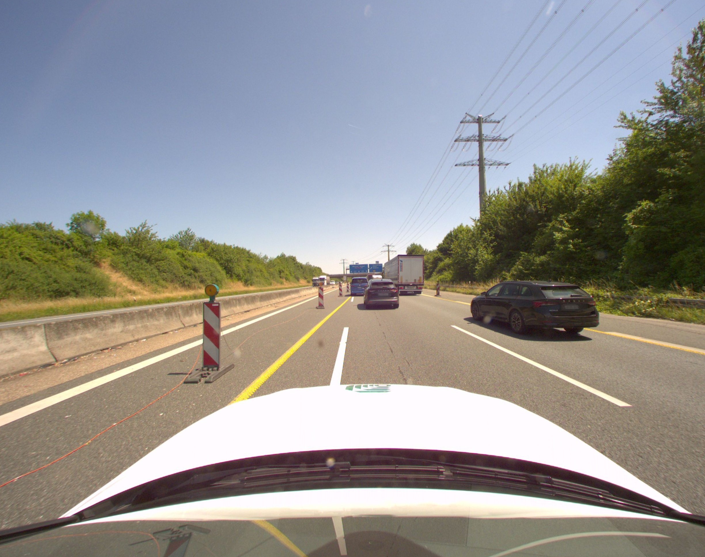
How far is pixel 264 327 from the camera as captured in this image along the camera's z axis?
30.7 feet

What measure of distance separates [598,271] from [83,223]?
50785 mm

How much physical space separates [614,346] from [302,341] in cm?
720

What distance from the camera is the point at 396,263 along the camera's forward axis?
2872cm

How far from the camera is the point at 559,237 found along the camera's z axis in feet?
64.4

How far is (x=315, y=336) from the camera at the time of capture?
7.63 metres

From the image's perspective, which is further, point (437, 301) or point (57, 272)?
point (57, 272)

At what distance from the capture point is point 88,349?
21.1 feet

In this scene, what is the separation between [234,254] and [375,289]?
61348 mm

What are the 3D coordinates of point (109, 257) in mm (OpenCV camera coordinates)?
(-33709, -2929, 40554)

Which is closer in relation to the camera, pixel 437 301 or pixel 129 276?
pixel 437 301

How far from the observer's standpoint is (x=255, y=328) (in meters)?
9.47

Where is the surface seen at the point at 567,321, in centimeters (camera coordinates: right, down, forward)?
(491, 96, 615)

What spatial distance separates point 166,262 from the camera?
45.5 metres

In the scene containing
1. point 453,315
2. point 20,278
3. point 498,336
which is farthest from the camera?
point 20,278

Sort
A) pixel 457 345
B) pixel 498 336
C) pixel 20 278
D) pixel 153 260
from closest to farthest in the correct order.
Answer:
pixel 457 345
pixel 498 336
pixel 20 278
pixel 153 260

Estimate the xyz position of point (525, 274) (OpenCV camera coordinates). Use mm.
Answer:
(15283, -341, 23798)

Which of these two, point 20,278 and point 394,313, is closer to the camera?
point 394,313

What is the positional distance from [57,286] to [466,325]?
34.1 meters

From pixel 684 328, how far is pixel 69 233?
49.2 metres

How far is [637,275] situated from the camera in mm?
13557

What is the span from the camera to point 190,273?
47.7 metres

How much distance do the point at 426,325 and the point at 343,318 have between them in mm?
3577
